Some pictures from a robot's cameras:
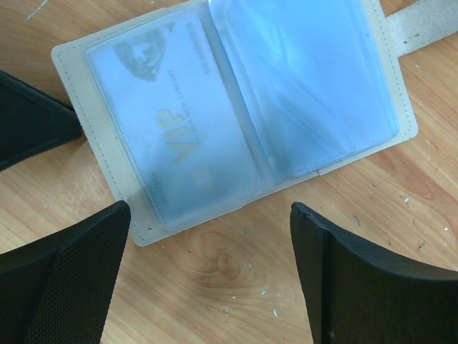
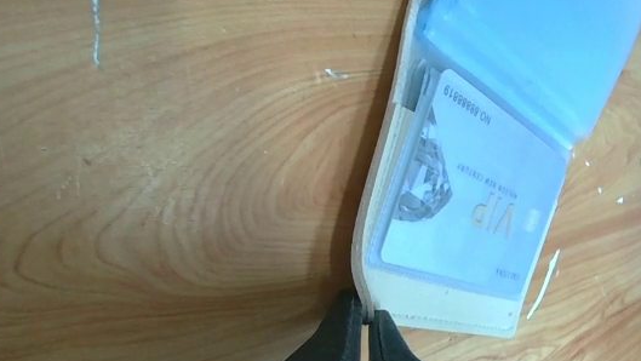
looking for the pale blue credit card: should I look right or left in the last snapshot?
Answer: Right
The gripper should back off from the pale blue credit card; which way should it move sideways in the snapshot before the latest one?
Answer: Right
